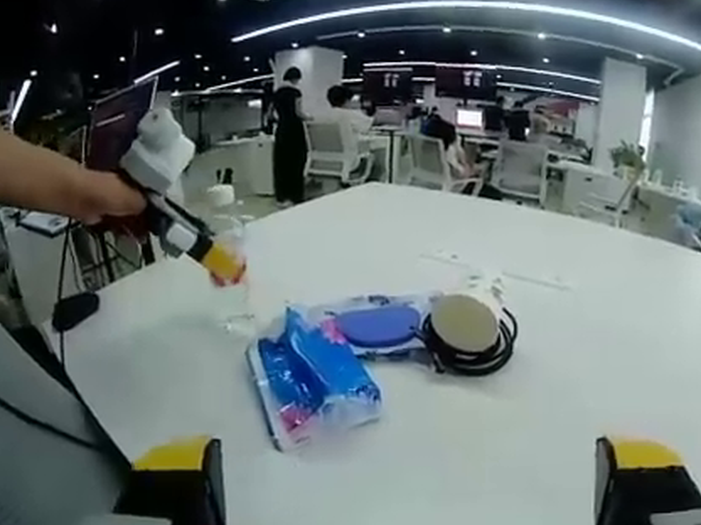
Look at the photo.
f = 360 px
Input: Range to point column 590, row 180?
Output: The camera sees point column 590, row 180 at a depth of 246.6 centimetres.
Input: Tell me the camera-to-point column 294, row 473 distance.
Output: From the viewpoint of this photo, point column 294, row 473 is 23.9 centimetres away.
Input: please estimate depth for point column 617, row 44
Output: Point column 617, row 44 is at a depth of 325.8 centimetres.
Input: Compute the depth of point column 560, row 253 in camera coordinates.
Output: Point column 560, row 253 has a depth from the camera of 67.1 centimetres.
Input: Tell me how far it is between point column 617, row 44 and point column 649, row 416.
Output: Between point column 617, row 44 and point column 649, row 416, the distance is 561.1 centimetres.
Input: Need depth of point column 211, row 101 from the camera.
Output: The distance from the camera to point column 211, row 101 is 549.8 centimetres.
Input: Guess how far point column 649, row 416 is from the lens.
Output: Point column 649, row 416 appears at a camera distance of 24.0 centimetres.
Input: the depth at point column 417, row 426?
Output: From the viewpoint of this photo, point column 417, row 426 is 28.2 centimetres away.
